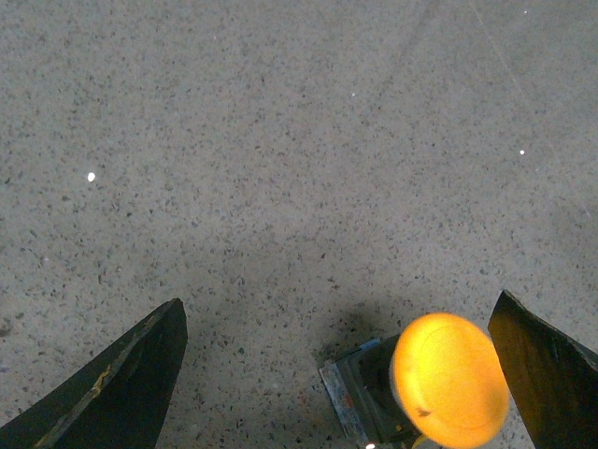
Give me the range from the camera to pixel (567, 252). Report lengths in inches.
=> 9.7 inches
Give me the range from the camera to pixel (184, 419). Report lengths in inches.
=> 6.0 inches
Give me the range from the camera to pixel (300, 108). Report lengths in inches.
=> 9.6 inches
Give me the range from the camera to pixel (329, 142). Report lengths in inches.
=> 9.3 inches
Give me the range from the camera to pixel (206, 325). Report lengths in inches.
=> 6.7 inches
Give me the range from the camera to pixel (562, 192). Report lengths in inches.
=> 10.7 inches
Pixel (493, 388) is how far from pixel (329, 142)? Report lengths in inches.
=> 6.7 inches
